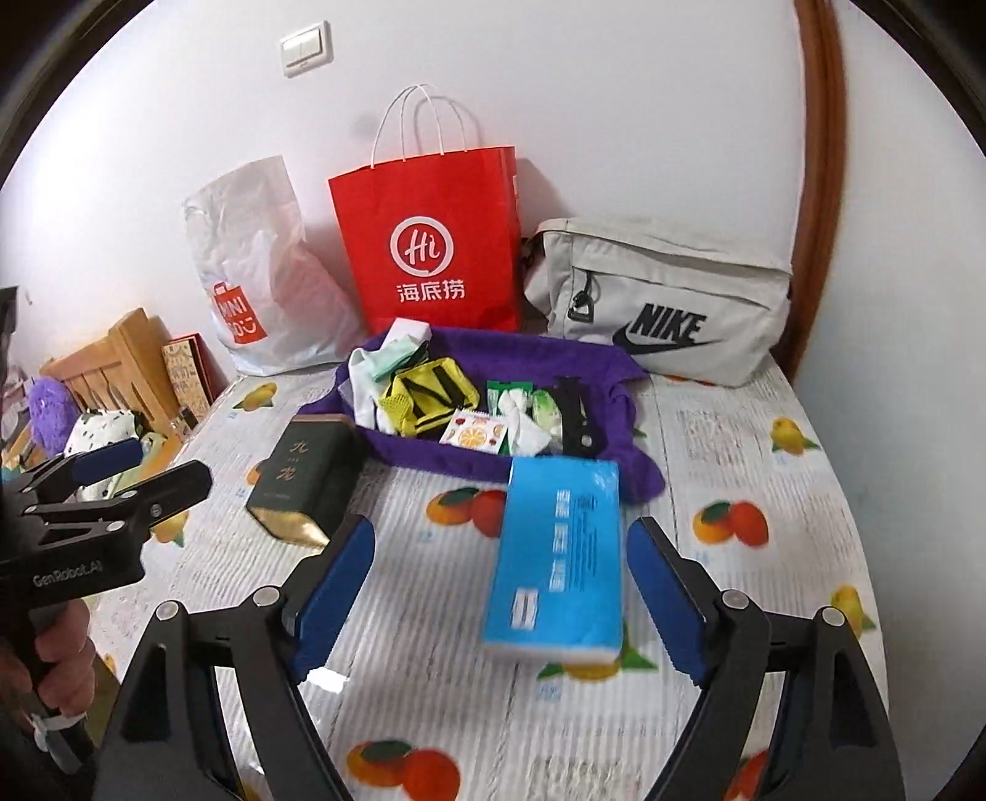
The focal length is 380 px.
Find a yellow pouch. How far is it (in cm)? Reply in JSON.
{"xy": [423, 396], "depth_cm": 40.8}
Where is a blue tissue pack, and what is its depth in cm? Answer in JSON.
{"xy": [556, 596], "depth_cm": 21.9}
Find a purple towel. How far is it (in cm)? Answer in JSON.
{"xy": [484, 354], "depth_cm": 50.9}
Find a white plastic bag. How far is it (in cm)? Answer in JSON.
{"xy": [282, 315], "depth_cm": 44.2}
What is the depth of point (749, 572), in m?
0.26
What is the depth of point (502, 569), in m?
0.24
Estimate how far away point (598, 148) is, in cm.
43.4
